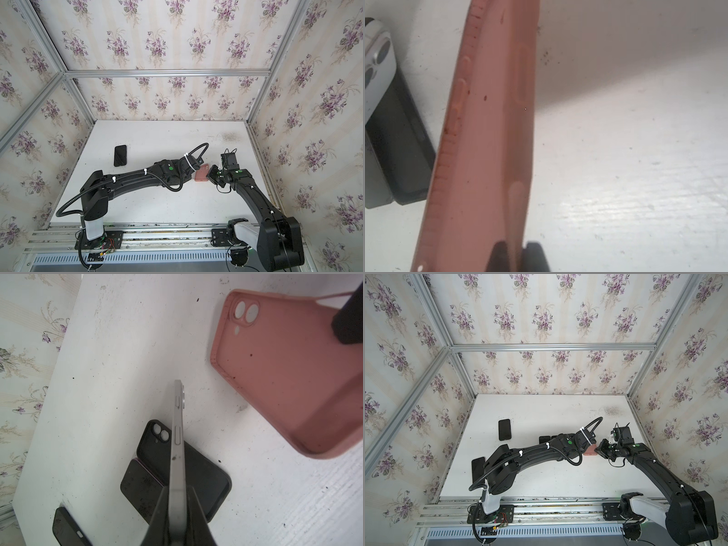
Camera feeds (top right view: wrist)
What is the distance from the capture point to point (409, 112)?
0.245m

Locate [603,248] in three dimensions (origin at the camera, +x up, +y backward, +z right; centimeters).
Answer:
(-5.8, -19.7, 3.1)

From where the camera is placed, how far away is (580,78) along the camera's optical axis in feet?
0.548

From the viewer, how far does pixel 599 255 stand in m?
0.201

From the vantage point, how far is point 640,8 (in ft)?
0.461

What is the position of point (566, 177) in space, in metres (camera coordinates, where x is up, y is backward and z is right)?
(-0.021, -0.194, 0.011)

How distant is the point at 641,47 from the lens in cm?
14.7

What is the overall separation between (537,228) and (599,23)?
0.132 meters

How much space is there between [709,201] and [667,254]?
0.036 meters

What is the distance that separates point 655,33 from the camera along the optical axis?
14.2cm

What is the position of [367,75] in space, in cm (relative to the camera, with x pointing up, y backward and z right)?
(3.1, -16.2, -9.9)

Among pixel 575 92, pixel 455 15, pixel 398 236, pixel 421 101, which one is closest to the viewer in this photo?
pixel 575 92

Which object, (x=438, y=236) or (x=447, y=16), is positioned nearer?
(x=438, y=236)

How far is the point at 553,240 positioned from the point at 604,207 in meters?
0.047

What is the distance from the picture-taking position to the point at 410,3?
212 millimetres

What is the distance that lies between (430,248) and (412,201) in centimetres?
15.2

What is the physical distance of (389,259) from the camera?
0.354 meters

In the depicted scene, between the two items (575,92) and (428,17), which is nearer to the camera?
(575,92)

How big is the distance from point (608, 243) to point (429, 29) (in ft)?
0.569

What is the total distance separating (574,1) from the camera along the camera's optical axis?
0.503 ft

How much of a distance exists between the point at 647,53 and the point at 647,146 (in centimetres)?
4.3

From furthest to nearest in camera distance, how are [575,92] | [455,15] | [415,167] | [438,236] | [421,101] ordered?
[415,167] > [421,101] > [455,15] > [575,92] > [438,236]

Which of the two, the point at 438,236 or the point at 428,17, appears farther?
the point at 428,17
